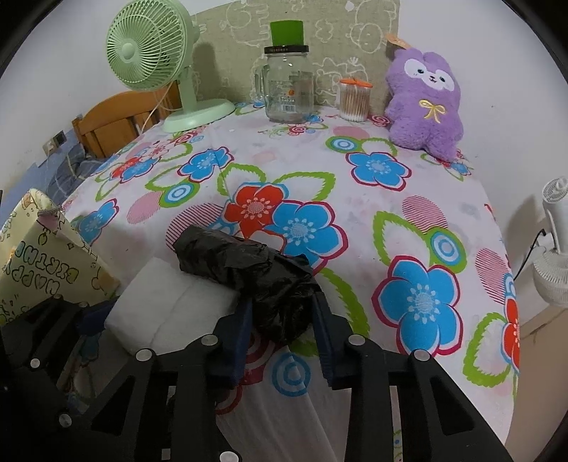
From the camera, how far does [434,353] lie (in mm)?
106

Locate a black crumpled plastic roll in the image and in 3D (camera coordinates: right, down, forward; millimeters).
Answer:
(249, 270), at (-18, 14, 116)

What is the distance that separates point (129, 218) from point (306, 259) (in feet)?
0.696

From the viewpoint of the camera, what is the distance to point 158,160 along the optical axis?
0.296 metres

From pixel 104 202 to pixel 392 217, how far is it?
14.67 inches

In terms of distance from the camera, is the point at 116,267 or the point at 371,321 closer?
the point at 371,321

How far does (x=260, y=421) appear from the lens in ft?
0.306

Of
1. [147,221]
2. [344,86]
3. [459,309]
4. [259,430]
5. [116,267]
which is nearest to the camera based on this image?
[259,430]

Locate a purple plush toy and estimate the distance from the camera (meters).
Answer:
(424, 107), 0.225 meters

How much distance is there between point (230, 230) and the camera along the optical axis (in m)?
0.185

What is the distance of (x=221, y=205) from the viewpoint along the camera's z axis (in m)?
0.207

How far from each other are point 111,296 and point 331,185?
0.238 metres

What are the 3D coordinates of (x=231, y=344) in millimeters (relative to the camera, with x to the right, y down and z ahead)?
(-20, 40, 78)

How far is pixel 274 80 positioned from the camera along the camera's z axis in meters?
0.280

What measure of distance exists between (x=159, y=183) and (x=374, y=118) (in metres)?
0.400

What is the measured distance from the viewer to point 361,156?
254 millimetres

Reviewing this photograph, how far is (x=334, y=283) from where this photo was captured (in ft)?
0.485

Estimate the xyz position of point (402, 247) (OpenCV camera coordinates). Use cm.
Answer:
(9.9, 0.4, 16.2)

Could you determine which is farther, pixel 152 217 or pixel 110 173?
pixel 110 173
